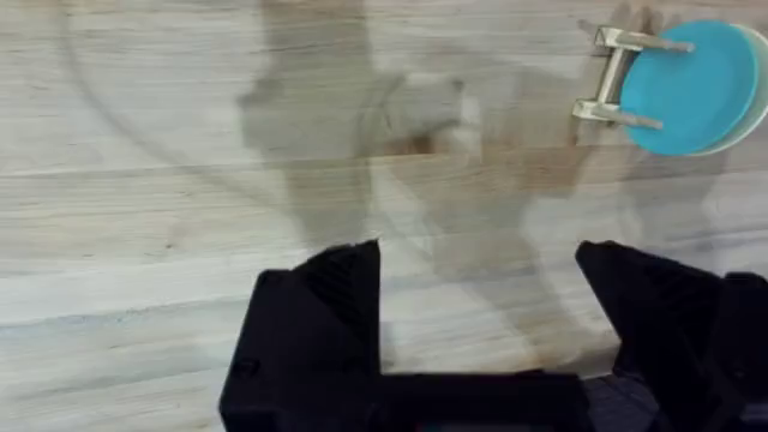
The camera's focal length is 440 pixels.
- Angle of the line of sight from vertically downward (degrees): 29
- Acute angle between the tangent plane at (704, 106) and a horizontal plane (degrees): 79
